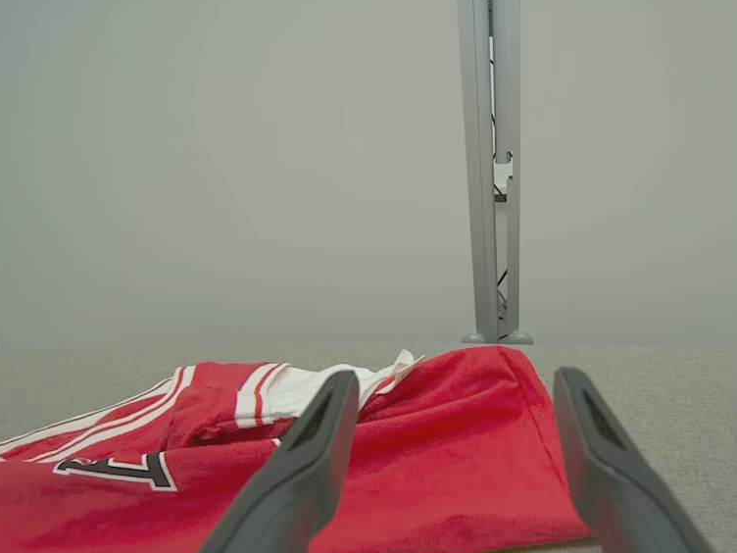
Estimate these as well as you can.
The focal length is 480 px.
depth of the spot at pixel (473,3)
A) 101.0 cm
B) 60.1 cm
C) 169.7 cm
B)
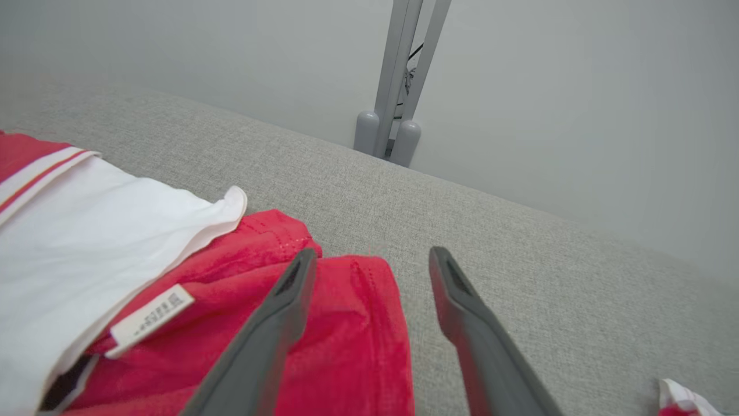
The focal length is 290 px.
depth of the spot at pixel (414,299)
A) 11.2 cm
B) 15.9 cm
B)
